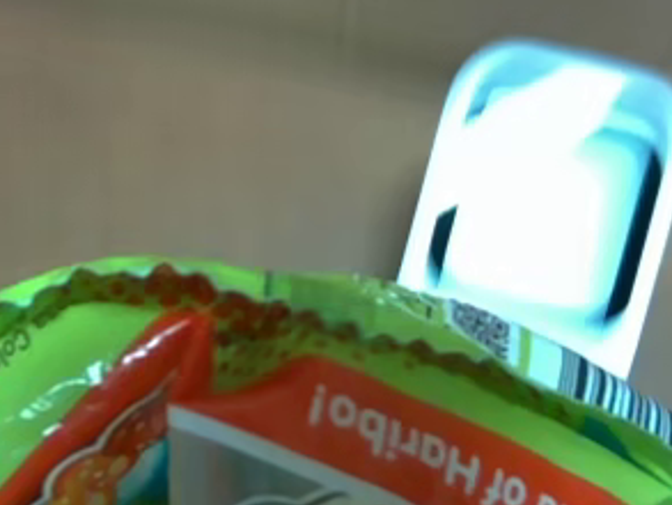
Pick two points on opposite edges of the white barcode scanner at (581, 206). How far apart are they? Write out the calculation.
Actual size ≈ 8.7 cm
Edge pixels: (430, 163), (668, 232)
Size in pixels = √((668 − 430)² + (232 − 163)²) = 248 px
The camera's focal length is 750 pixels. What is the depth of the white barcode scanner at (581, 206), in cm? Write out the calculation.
Depth = focal length × actual size / size in pixels = 750 × 8.7 / 248 = 26.3 cm
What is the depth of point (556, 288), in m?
0.263
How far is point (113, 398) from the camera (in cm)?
7.9
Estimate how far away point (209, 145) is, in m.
0.364
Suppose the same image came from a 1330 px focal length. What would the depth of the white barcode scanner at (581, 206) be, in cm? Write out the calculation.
Depth = focal length × actual size / size in pixels = 1330 × 8.7 / 248 = 46.7 cm
